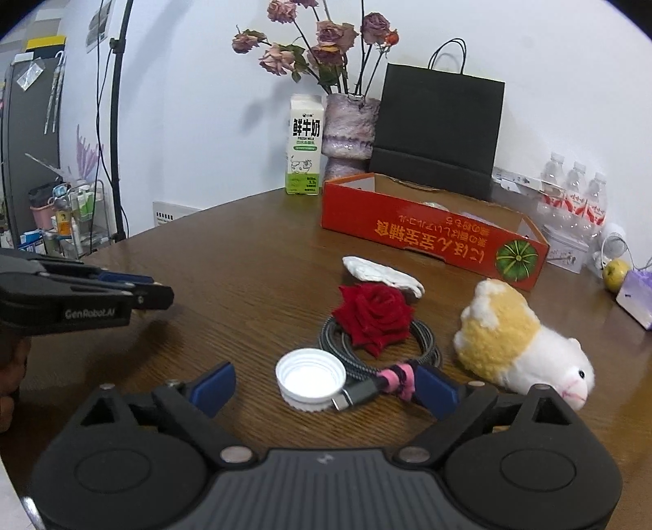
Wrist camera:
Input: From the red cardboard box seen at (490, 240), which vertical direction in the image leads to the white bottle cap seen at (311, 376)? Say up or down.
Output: down
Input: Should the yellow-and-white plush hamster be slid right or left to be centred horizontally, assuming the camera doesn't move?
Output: left
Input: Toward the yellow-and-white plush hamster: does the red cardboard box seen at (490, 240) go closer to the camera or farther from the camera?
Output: closer
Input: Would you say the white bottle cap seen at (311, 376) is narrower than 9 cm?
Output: yes
